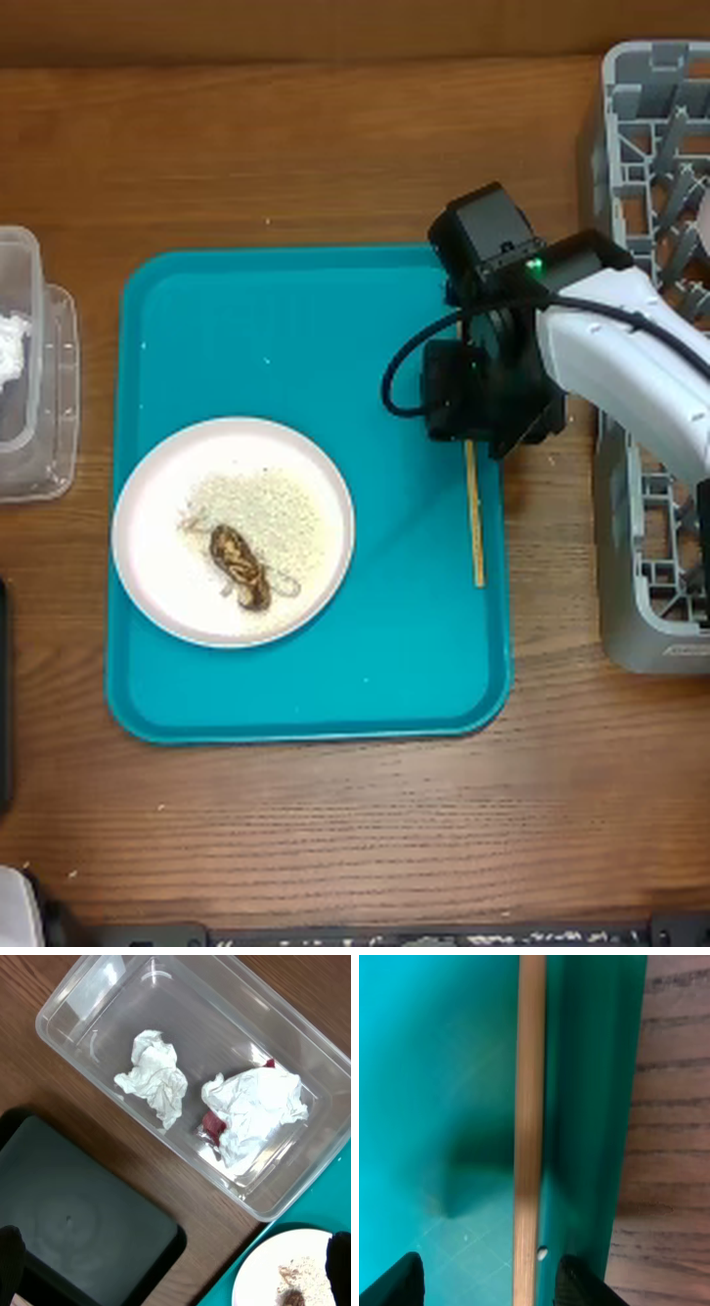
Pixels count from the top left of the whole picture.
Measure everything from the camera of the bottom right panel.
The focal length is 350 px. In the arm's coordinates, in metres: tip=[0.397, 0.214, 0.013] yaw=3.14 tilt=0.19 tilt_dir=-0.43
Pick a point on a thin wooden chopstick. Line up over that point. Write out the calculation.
Thin wooden chopstick: pixel (529, 1137)
Spot straight below the gripper: (496, 1242)
Gap right in the image: about 0.010 m
Gap up in the image: about 0.037 m
Image right, in the arm's axes = (cos(yaw), sin(yaw)) = (cos(3.14), sin(3.14)) = (-1.000, 0.002)
Image up, in the arm's axes = (-sin(yaw), cos(yaw)) = (-0.002, -1.000)
Move = gap right * image right + gap up * image up = 0.010 * (-1.000, 0.002) + 0.037 * (-0.002, -1.000) = (-0.010, -0.037) m
Goal = tip + move = (0.397, 0.214) + (-0.010, -0.037) = (0.387, 0.177) m
Length of the move = sqrt((-0.010)^2 + (-0.037)^2) = 0.038 m
Lined up before the move (within 0.02 m)? 0.038 >= 0.02, so no
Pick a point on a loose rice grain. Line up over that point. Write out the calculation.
Loose rice grain: pixel (543, 1254)
Spot straight below the gripper: (496, 1242)
Gap right in the image: about 0.015 m
Gap up in the image: about -0.002 m
Image right, in the arm's axes = (cos(yaw), sin(yaw)) = (cos(3.14), sin(3.14)) = (-1.000, 0.002)
Image up, in the arm's axes = (-sin(yaw), cos(yaw)) = (-0.002, -1.000)
Move = gap right * image right + gap up * image up = 0.015 * (-1.000, 0.002) + (-0.002) * (-0.002, -1.000) = (-0.015, 0.002) m
Goal = tip + move = (0.397, 0.214) + (-0.015, 0.002) = (0.382, 0.216) m
Length of the move = sqrt((-0.015)^2 + 0.002^2) = 0.015 m
Lined up before the move (within 0.02 m)? 0.015 < 0.02, so yes
